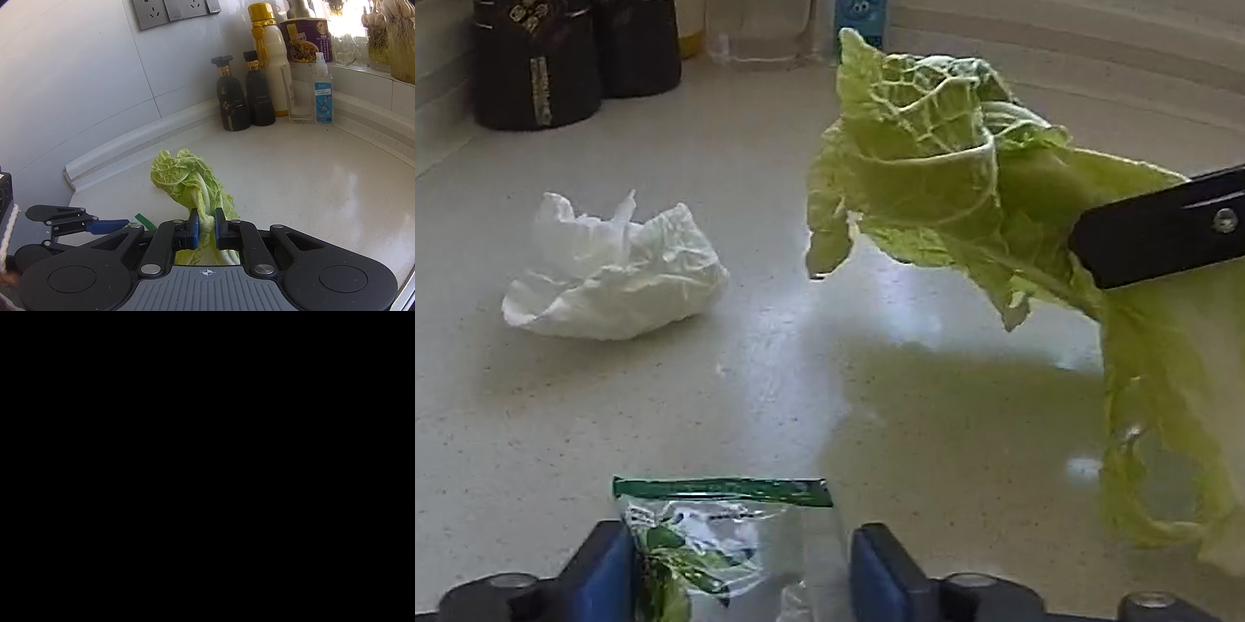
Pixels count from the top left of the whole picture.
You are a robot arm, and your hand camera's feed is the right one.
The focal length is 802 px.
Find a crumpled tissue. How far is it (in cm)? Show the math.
Pixel: (614, 268)
Endpoints: (614, 212), (614, 341)
Span in the image = 341 - 212 = 129 px
Real span: about 3.5 cm
Depth = focal length * real span / span in the image = 802 * 3.5 / 129 = 21.8 cm
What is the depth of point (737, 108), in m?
0.375
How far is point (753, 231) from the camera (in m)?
0.271
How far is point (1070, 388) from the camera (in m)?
0.204
